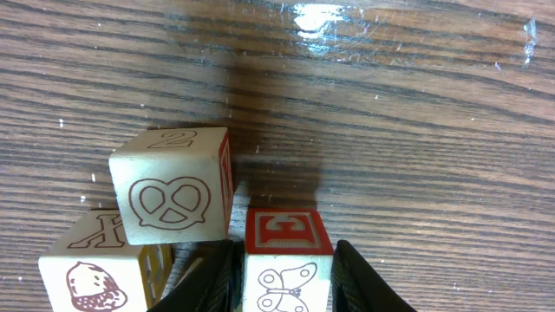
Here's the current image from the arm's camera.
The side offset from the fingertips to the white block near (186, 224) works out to 2.6cm to the left.
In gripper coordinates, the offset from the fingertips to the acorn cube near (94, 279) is 5.8cm to the left, 0.2cm down and 0.8cm back.
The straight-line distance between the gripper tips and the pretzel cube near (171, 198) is 4.0cm.
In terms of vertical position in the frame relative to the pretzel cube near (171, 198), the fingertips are further down.
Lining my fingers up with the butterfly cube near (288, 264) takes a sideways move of 0.4cm to the right.
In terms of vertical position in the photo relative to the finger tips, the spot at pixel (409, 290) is further down.
